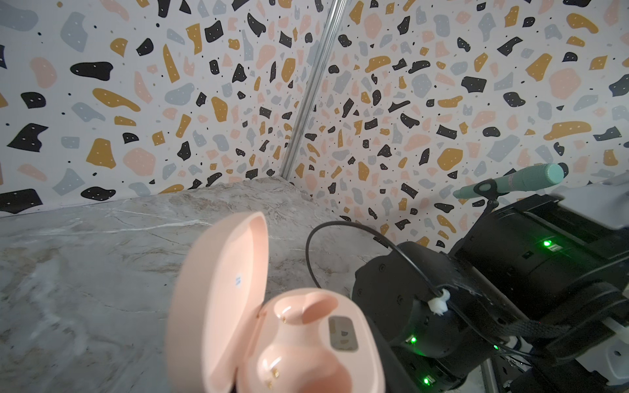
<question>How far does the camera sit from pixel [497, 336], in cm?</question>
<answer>14.2 centimetres</answer>
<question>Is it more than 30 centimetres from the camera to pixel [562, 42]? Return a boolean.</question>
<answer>True</answer>
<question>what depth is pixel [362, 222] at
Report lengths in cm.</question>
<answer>79.3 centimetres</answer>
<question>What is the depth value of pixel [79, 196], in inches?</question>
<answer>15.6 inches</answer>
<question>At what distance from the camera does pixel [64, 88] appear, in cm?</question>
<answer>31.8 centimetres</answer>
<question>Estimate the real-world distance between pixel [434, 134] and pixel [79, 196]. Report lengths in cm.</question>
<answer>83.7 centimetres</answer>
